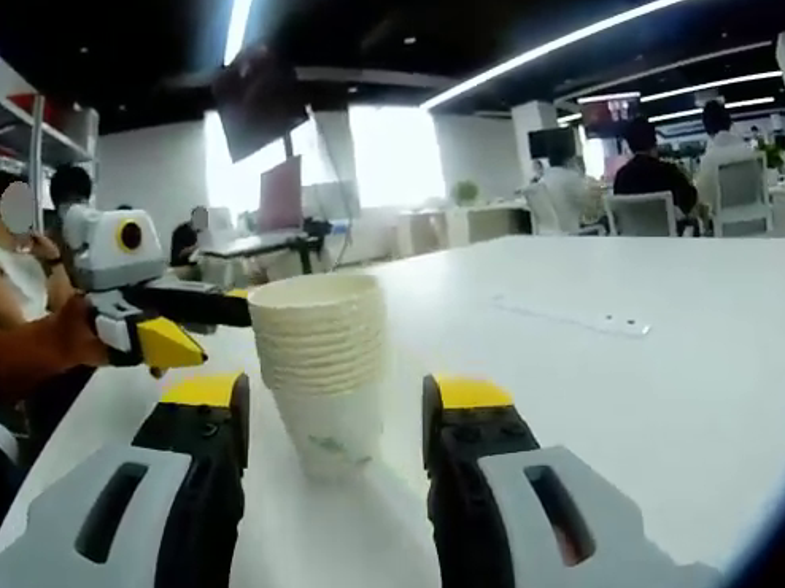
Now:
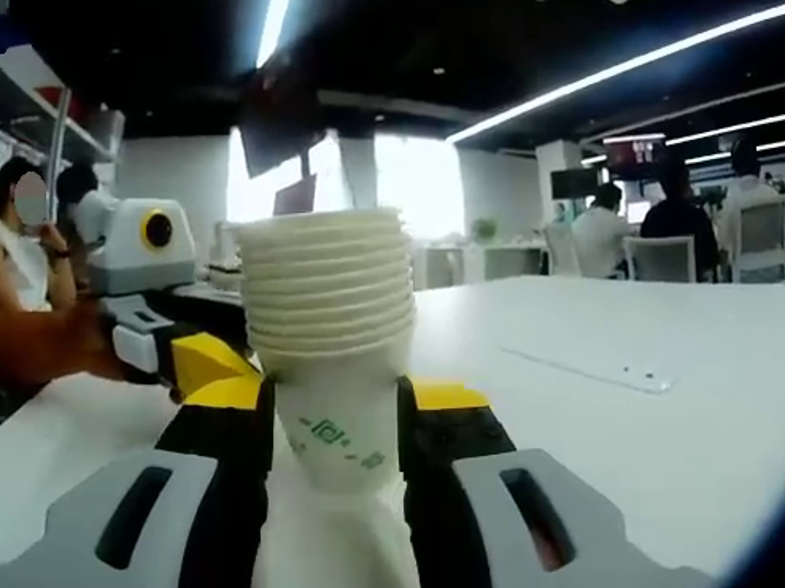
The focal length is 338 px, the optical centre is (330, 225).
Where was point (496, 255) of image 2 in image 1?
[478, 216]
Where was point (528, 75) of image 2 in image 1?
[499, 39]
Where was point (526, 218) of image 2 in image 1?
[506, 178]
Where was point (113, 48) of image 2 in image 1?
[82, 47]
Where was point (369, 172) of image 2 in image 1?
[346, 143]
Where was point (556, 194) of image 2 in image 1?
[534, 153]
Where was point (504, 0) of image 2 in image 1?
out of view
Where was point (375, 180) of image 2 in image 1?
[352, 150]
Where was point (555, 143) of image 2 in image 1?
[530, 104]
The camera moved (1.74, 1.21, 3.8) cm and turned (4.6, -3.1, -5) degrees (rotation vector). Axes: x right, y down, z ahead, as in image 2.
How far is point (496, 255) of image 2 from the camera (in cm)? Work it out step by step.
Match in image 1: (478, 216)
Lens distortion: too large to triangulate
Estimated depth ≈ 356.9 cm
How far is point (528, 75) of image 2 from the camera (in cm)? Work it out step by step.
Match in image 1: (499, 39)
Lens distortion: too large to triangulate
Estimated depth ≈ 338.6 cm
